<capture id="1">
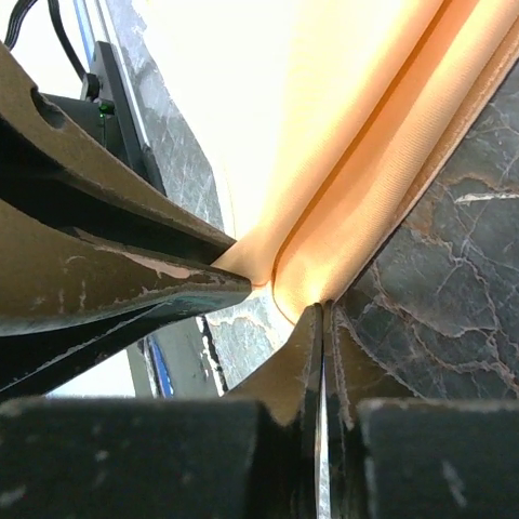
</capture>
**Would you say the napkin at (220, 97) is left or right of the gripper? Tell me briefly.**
Should be left.

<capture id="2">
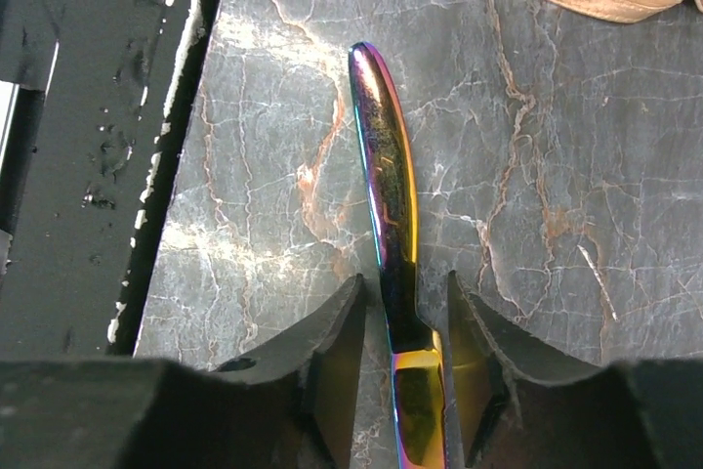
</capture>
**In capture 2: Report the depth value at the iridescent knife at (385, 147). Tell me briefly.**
14.1 centimetres.

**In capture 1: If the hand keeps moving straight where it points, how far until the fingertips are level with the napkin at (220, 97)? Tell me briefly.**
12.0 centimetres in the pointing direction.

